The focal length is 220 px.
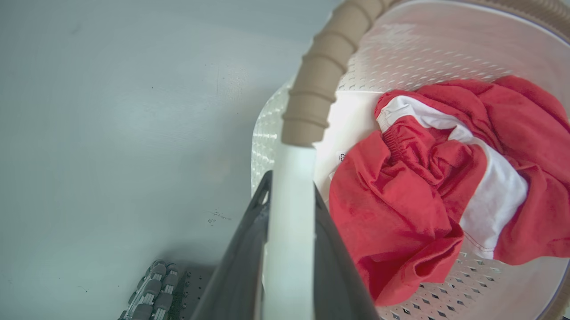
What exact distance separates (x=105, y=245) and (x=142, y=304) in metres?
0.148

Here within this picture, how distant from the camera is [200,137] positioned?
352mm

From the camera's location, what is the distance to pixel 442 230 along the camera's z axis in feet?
0.579

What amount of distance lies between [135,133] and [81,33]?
151 mm

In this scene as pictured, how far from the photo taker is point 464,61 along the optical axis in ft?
0.556

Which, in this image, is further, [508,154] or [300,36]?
[300,36]

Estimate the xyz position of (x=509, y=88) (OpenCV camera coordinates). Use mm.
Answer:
(190, -69, 174)

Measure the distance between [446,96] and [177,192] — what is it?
381 millimetres

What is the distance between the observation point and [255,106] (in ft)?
1.225

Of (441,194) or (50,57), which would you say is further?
(50,57)

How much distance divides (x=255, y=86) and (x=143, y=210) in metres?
0.274

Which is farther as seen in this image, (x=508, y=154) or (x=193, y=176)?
(x=193, y=176)

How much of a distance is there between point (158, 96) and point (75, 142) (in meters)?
0.134

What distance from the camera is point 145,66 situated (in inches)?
12.43

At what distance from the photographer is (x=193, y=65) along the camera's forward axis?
33.1cm

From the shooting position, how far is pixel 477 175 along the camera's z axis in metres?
0.171

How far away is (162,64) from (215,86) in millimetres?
83

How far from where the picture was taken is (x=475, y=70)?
17.7 centimetres

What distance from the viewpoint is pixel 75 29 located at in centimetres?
27.8

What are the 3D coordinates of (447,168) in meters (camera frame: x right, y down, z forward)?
(0.139, -0.001, 0.183)

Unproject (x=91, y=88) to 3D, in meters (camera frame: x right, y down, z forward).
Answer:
(-0.277, -0.116, 0.295)
